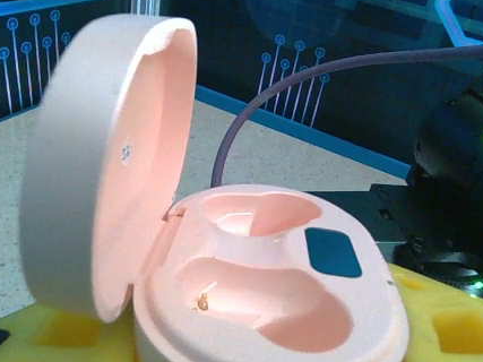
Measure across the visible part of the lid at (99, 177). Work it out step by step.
Real span: about 3.7 cm
Endpoints: (66, 310), (140, 16)
Span in pixels = sqrt((140 - 66)^2 + (310 - 16)^2) = 303 px
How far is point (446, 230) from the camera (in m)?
0.211
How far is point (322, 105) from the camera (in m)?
0.761
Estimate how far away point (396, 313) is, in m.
0.060
